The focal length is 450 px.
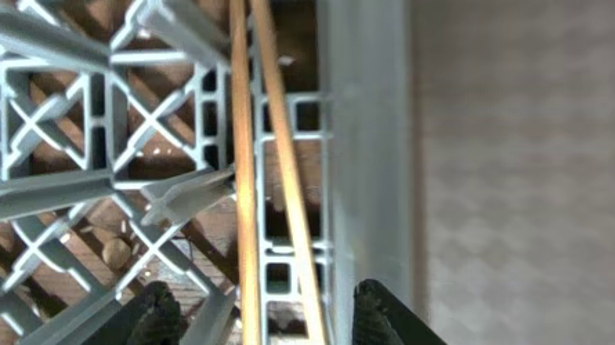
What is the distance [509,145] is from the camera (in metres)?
0.197

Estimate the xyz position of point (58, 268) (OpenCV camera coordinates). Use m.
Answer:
(-0.107, 0.041, 0.183)

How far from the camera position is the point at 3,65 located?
0.592 feet

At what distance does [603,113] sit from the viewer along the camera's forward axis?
0.196 metres

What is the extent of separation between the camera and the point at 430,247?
200 mm

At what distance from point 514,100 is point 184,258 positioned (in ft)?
0.505

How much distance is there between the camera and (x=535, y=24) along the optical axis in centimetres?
19.3

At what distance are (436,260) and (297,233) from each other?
63 mm

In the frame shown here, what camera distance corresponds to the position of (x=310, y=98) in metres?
0.185

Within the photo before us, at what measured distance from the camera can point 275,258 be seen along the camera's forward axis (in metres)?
0.187

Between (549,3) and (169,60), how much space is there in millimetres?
160

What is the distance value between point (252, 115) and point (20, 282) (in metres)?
0.134

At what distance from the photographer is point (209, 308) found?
18.6 centimetres

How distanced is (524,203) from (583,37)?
72 millimetres

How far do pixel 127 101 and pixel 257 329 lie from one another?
0.360 ft

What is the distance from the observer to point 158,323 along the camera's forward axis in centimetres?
8.1

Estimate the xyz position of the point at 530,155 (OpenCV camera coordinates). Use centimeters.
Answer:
(9.2, -0.8, 19.7)

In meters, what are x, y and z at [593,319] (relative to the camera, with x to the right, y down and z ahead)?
(0.117, 0.061, 0.202)
